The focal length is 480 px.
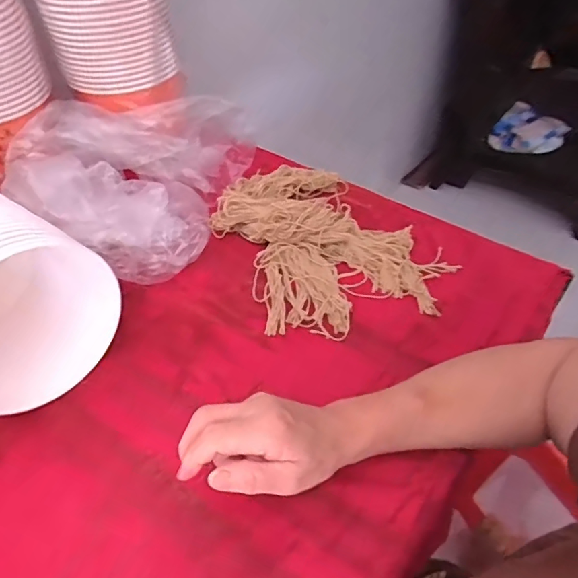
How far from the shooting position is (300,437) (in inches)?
13.80

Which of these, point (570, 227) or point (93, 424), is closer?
point (93, 424)

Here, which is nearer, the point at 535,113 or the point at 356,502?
the point at 356,502

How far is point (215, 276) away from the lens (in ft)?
1.923

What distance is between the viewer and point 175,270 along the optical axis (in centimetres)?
58.0

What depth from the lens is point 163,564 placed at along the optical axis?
0.359 metres

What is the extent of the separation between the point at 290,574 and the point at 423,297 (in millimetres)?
315

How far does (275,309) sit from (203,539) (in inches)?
9.75

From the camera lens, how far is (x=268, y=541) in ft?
1.196

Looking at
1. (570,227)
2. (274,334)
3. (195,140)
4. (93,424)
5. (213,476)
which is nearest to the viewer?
(213,476)

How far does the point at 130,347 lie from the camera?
1.659ft

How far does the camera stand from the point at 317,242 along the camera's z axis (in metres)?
0.591

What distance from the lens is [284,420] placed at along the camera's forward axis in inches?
13.79

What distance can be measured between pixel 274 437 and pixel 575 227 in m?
1.761

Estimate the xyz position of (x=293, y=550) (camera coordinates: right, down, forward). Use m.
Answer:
(0.003, 0.196, 0.360)

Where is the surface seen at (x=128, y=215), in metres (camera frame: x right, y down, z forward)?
(-0.194, -0.089, 0.583)

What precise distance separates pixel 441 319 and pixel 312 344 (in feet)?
0.476

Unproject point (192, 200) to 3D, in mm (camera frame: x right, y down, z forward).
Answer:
(-124, -113, 619)

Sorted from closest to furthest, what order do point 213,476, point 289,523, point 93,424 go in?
point 213,476, point 289,523, point 93,424

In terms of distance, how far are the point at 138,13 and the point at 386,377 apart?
537mm

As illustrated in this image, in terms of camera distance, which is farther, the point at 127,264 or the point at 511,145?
the point at 511,145

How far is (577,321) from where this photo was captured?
1.953m

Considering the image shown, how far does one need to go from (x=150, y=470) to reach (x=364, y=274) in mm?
318
